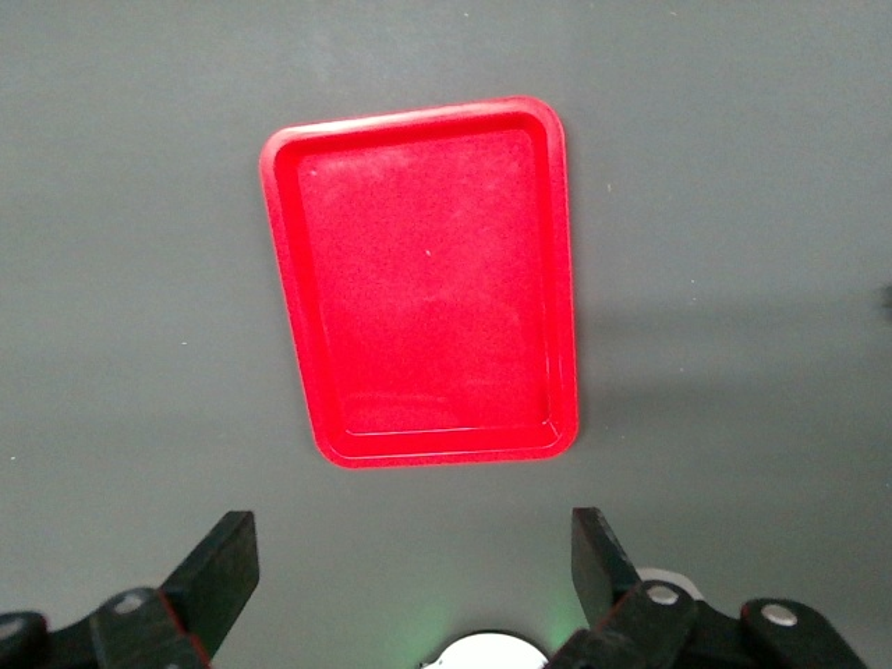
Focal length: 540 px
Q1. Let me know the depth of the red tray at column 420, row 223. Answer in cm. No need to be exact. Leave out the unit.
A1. 50

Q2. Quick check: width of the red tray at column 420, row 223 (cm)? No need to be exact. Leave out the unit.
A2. 27

